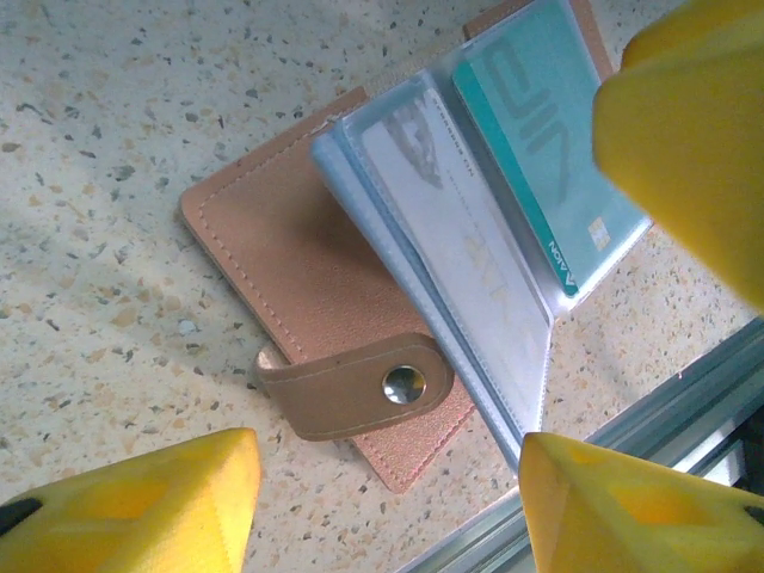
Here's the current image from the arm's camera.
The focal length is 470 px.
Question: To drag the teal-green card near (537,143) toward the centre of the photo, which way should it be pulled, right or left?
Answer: left

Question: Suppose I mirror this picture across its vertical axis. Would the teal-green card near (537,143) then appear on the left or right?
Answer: left

